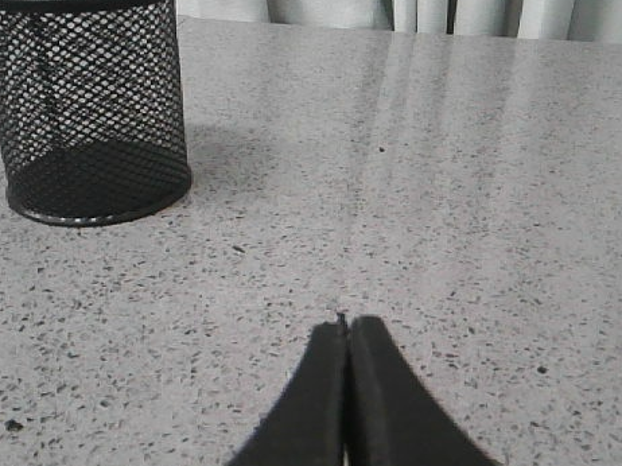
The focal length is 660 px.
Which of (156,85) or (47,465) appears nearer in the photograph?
(47,465)

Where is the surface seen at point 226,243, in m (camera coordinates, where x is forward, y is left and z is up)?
(0.279, 0.035, -0.004)

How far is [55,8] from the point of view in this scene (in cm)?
23.6

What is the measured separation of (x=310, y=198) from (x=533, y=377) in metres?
0.137

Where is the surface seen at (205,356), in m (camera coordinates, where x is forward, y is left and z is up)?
(0.222, 0.034, -0.040)

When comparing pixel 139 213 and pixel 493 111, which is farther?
pixel 493 111

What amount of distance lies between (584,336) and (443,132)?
0.589 feet

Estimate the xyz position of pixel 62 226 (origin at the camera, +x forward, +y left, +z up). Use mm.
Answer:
(288, 105, 3)

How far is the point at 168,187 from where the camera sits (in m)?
0.302

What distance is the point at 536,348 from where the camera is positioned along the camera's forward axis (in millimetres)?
227

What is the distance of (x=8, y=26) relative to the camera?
0.794 ft

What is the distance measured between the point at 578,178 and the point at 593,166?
2.0cm

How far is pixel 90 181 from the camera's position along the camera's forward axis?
0.919ft

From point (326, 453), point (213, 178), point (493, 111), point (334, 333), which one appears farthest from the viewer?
point (493, 111)

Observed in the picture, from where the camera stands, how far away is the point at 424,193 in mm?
319

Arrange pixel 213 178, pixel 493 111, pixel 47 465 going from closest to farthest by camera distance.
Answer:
pixel 47 465 → pixel 213 178 → pixel 493 111

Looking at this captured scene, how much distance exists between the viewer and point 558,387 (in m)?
0.212

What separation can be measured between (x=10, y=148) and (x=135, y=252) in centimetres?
6.9

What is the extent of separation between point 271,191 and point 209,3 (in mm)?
347

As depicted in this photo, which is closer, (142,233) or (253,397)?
(253,397)

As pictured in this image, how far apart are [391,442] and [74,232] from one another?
0.773ft

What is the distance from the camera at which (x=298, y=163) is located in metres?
0.344

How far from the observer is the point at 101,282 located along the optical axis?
0.255 meters
